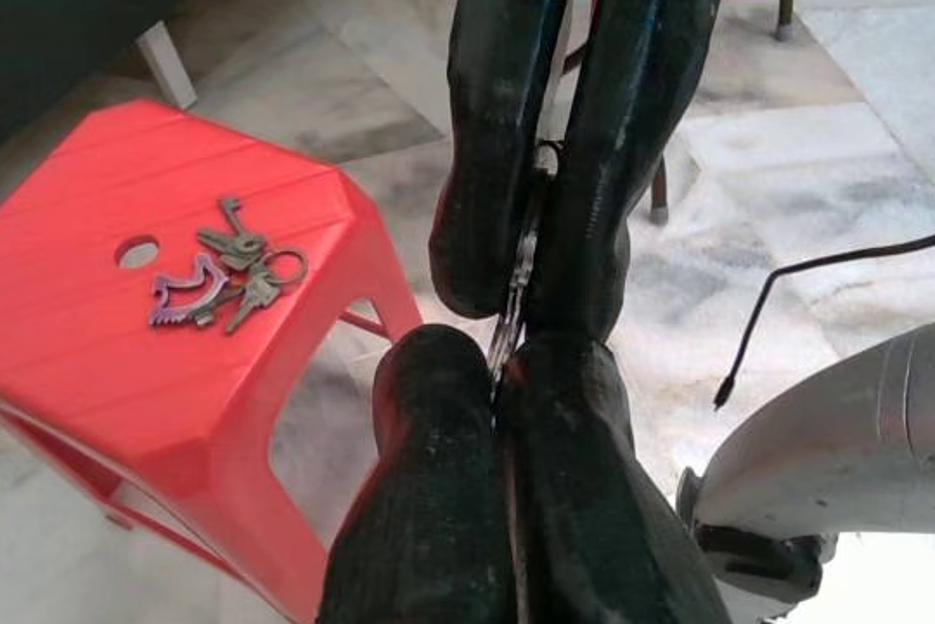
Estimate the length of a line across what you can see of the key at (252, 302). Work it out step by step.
Real size ≈ 4.5 cm
Endpoints: (236, 328), (272, 274)
Apparent size = √((272 - 236)² + (328 - 274)²) = 65 px
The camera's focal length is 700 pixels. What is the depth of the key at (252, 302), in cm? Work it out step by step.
Distance = focal length · real size / apparent size = 700 · 4.5 / 65 = 48.5 cm
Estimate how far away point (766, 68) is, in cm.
112.7
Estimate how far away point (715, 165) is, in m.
1.048
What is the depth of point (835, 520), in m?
0.364
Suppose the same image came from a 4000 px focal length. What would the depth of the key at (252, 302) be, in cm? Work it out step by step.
Distance = focal length · real size / apparent size = 4000 · 4.5 / 65 = 276.9 cm
